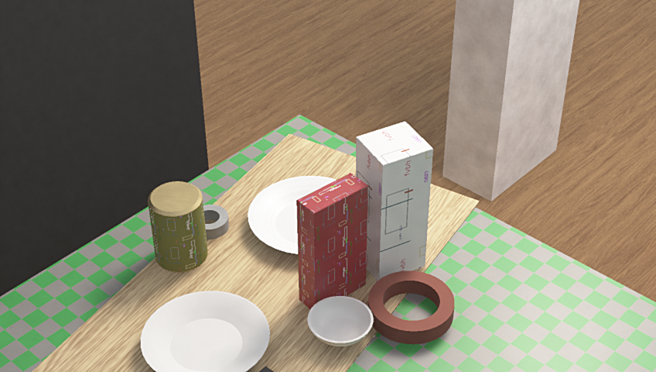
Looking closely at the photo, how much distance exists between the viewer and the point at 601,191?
290.9 centimetres

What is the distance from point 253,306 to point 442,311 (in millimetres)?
250

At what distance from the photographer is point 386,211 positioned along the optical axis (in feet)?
4.683

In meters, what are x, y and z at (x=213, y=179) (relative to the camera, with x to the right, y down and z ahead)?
(-0.179, -0.010, 1.693)

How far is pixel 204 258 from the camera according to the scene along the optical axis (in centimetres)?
153.1

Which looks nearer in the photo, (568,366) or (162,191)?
(568,366)

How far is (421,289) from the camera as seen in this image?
1478 mm

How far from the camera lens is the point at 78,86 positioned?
5.885ft

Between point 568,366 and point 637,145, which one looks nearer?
point 568,366

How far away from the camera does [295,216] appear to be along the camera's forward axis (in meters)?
1.611

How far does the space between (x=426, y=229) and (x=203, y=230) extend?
30.7 cm

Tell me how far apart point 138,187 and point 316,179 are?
19.14 inches

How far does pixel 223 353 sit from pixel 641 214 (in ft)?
5.677

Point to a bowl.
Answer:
(339,320)

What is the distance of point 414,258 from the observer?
59.41 inches

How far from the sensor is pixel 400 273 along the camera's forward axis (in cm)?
148.3

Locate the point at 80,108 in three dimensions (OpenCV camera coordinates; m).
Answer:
(-0.414, -0.130, 1.817)
